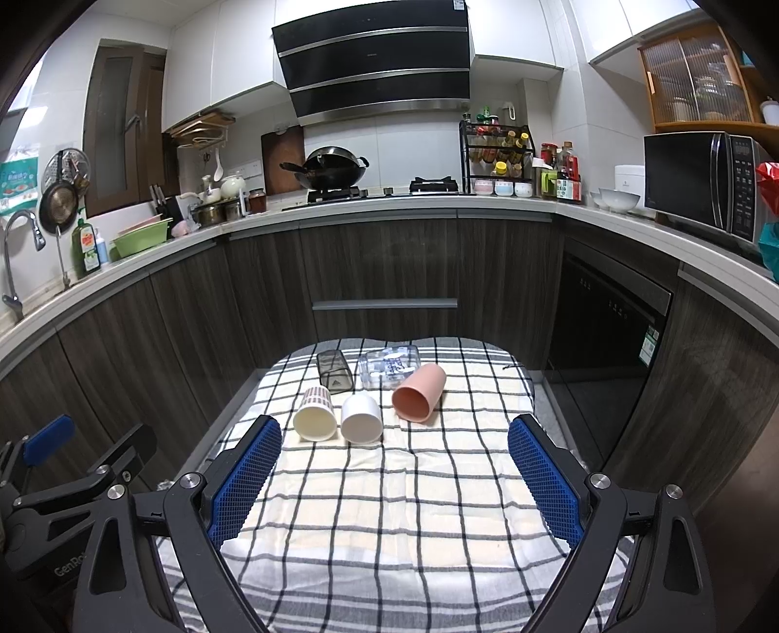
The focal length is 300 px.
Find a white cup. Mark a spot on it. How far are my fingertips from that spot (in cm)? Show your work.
Where the fingertips would meet: pixel (396, 417), depth ≈ 12.9 cm
White cup: pixel (361, 425), depth ≈ 46.1 cm
Forward = object depth − fingertip depth = 46.1 − 12.9 = 33.2 cm
Right of the fingertips ≈ -5.4 cm
Down from the fingertips ≈ 10.8 cm
Total distance = √(forward² + right² + down²) = √(33.2² + (-5.4)² + 10.8²) = 35.3 cm
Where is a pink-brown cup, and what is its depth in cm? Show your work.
Position in the image: (417, 394)
Edge pixels: (399, 416), (444, 371)
Span in the image = √((444 − 399)² + (416 − 371)²) = 64 px
Physical span ≈ 12.0 cm
Depth = focal length × physical span ÷ span in the image = 300 × 12.0 ÷ 64 = 56.2 cm
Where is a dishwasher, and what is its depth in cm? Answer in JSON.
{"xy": [612, 310], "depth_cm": 64.7}
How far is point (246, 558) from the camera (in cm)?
27.4
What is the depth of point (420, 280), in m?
1.126
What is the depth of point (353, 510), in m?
0.359
